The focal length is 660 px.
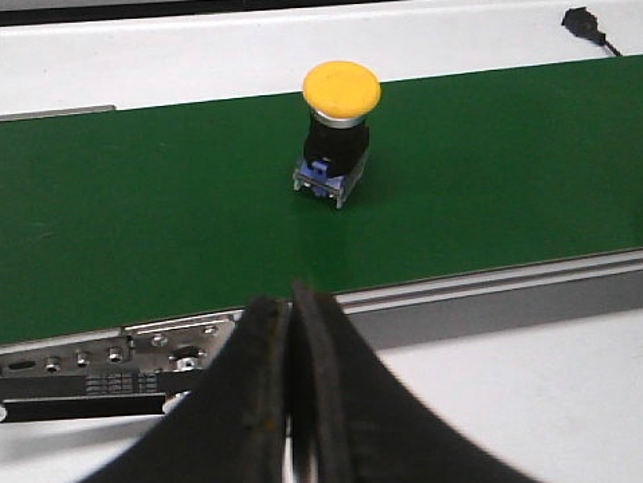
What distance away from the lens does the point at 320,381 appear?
0.289ft

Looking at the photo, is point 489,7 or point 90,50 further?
point 489,7

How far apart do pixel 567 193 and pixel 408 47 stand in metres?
0.228

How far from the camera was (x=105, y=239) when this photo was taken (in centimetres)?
34.0

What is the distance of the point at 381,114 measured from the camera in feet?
1.334

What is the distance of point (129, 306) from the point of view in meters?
0.319

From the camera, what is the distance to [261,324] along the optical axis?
0.105 meters

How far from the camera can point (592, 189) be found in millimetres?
384

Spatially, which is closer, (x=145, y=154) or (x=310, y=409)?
(x=310, y=409)

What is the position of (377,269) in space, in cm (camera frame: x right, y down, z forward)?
(2.9, 1.4, 34.2)

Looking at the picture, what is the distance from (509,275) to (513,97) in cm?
13.5

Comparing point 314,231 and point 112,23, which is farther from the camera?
point 112,23

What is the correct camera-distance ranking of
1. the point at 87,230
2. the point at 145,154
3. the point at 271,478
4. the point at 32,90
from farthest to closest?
the point at 32,90 > the point at 145,154 > the point at 87,230 > the point at 271,478

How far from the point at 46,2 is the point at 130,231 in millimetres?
296

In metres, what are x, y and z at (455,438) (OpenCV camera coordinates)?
(0.015, 0.021, 0.075)

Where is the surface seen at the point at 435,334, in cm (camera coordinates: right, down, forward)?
(6.6, 5.4, 39.2)

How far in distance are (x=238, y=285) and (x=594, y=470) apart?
0.689ft

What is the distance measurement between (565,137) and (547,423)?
0.166 m

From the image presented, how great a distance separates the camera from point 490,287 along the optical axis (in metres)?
0.356

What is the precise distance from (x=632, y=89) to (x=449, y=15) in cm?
19.8

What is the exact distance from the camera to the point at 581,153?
0.400 meters

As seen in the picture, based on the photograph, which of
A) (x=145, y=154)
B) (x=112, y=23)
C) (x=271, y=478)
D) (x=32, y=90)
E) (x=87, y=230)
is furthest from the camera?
(x=112, y=23)

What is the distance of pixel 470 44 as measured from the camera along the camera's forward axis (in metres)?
0.560
